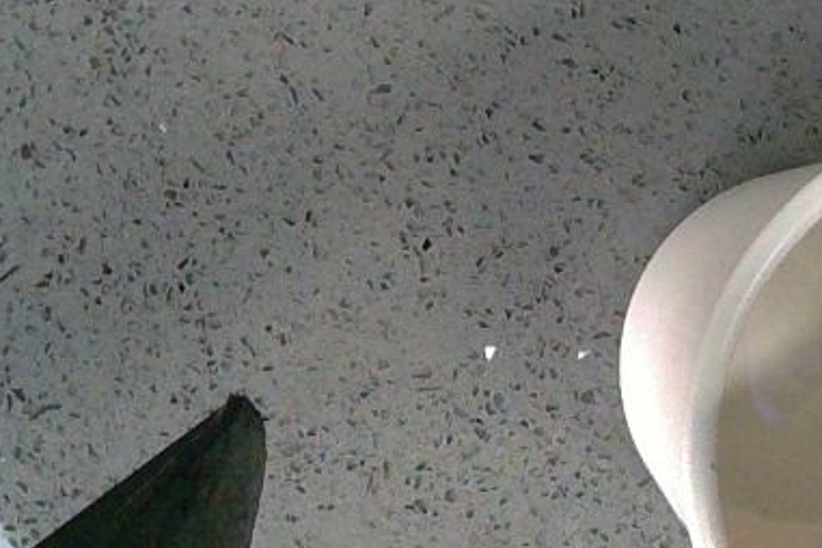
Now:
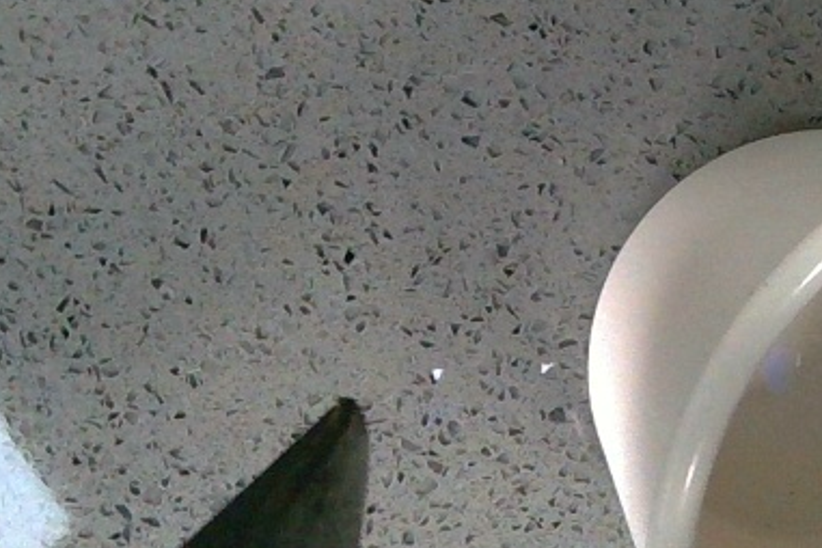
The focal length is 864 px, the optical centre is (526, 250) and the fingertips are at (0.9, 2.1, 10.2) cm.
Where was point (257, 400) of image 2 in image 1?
[335, 360]
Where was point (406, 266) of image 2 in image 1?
[473, 257]
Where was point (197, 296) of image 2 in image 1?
[296, 266]
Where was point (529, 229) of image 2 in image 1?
[578, 235]
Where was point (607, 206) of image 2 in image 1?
[643, 221]
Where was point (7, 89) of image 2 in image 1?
[165, 83]
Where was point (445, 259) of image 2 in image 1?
[506, 254]
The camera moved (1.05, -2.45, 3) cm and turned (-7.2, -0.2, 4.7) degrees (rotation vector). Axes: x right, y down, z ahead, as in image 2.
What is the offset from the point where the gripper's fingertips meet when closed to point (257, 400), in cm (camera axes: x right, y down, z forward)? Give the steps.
In image 1: (335, 360)
Lens distortion: small
Without the rotation = (335, 360) rotated by (7.2, 0.2, -4.7) degrees = (345, 266)
Disparity in y = 266 - 400 = -134 px
Pixels from centre = 266 - 250 = 16 px
Depth = (focal length * move down - pixels from centre * move ahead) / disparity = (864 * (-2.45) - 16 * 3) / (-134) = (-2116.8 - 48) / (-134) = -2164.8 / (-134) = 16.2 cm
Right of the camera = (x - centre x) * depth / focal length = (257 - 526) * 16.2 / 864 = -5.0 cm
Down from the camera = (y - centre y) * depth / focal length = (400 - 250) * 16.2 / 864 = 2.8 cm
Offset = (right, down, depth) - fingertips = (-5.0, 2.8, 16.2) - (0.9, 2.1, 10.2) = (-5.9, 0.7, 6.0) cm
Would the fingertips close on that exact spot? no
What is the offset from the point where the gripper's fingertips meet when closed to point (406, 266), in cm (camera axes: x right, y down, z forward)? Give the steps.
In image 1: (473, 257)
Lens distortion: small
Without the rotation = (473, 257) rotated by (7.2, 0.2, -4.7) degrees = (472, 152)
Disparity in y = 152 - 266 = -114 px
Pixels from centre = 152 - 250 = -98 px
Depth = (focal length * move down - pixels from centre * move ahead) / disparity = (864 * (-2.45) - (-98) * 3) / (-114) = (-2116.8 - (-294)) / (-114) = -1822.8 / (-114) = 16.0 cm
Right of the camera = (x - centre x) * depth / focal length = (406 - 526) * 16.0 / 864 = -2.2 cm
Down from the camera = (y - centre y) * depth / focal length = (266 - 250) * 16.0 / 864 = 0.3 cm
Offset = (right, down, depth) - fingertips = (-2.2, 0.3, 16.0) - (0.9, 2.1, 10.2) = (-3.1, -1.8, 5.8) cm
Would the fingertips close on that exact spot? no
